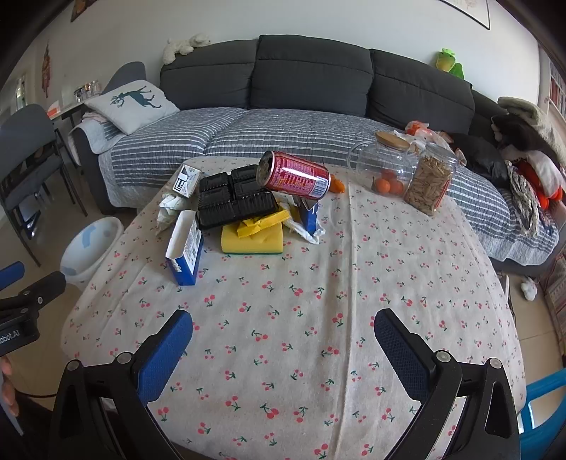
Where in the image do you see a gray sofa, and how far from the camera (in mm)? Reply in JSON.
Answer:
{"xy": [311, 81], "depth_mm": 778}

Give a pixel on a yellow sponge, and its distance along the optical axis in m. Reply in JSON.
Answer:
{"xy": [253, 238], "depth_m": 0.293}

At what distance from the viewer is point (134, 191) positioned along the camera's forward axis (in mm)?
691

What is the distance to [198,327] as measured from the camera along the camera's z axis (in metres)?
0.225

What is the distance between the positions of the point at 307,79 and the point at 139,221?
0.922m

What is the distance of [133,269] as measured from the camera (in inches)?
10.66

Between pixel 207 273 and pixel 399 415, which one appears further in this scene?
pixel 207 273

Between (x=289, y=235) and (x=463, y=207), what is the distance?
0.595 metres

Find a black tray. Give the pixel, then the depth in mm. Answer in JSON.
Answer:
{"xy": [235, 199], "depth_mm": 277}

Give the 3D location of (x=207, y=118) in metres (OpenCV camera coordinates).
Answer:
(-0.310, -0.529, 0.726)

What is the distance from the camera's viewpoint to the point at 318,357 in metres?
0.207

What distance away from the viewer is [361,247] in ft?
1.059

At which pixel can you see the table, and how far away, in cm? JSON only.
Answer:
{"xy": [318, 318], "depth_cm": 24.3}

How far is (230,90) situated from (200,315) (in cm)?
106.1

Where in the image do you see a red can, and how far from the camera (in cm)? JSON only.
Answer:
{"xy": [293, 174], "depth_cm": 24.9}

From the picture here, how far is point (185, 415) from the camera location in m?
0.150

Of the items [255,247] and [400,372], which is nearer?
[400,372]

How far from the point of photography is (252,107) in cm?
88.4

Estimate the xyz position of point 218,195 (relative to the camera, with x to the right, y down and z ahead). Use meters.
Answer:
(-0.089, -0.072, 0.281)

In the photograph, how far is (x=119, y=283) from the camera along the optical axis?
0.825 feet

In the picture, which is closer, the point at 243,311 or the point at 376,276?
the point at 243,311

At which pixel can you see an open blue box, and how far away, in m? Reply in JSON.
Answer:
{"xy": [185, 247], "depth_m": 0.237}

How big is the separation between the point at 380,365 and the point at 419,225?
306 mm
